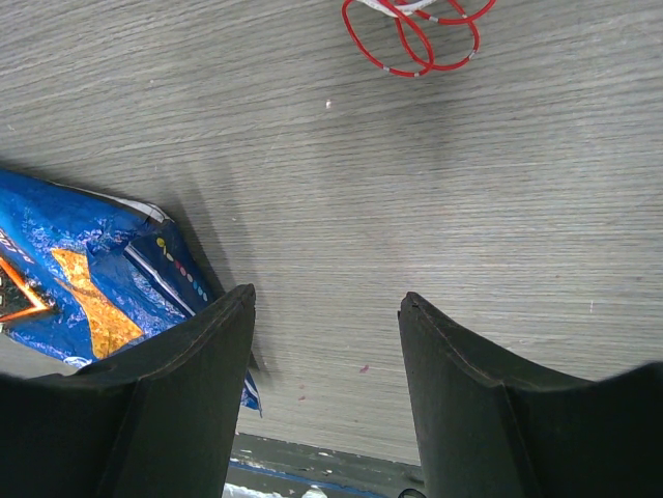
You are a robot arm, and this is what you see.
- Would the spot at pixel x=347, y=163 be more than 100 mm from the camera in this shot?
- yes
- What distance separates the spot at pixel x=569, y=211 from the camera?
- 175 mm
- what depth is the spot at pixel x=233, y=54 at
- 181 mm
